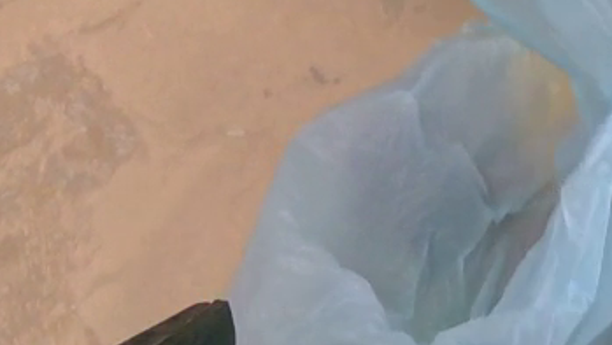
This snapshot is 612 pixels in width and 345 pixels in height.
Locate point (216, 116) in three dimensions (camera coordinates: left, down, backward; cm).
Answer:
(4.4, -2.9, -41.2)

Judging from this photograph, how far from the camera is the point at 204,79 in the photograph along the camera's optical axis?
0.418 meters

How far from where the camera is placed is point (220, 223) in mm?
396

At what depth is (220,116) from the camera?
0.412 meters

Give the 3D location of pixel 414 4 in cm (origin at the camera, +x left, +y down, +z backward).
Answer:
(-6.3, -9.6, -42.9)

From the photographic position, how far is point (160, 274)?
1.280 ft

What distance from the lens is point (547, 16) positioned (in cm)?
16.7

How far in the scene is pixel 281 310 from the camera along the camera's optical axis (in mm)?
246

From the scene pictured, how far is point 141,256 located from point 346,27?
0.532ft

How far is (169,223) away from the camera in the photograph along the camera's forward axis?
0.397 m

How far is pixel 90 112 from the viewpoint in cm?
41.4

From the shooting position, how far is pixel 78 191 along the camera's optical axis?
1.321 feet

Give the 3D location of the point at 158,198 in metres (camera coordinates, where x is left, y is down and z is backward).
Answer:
(0.071, 0.014, -0.401)
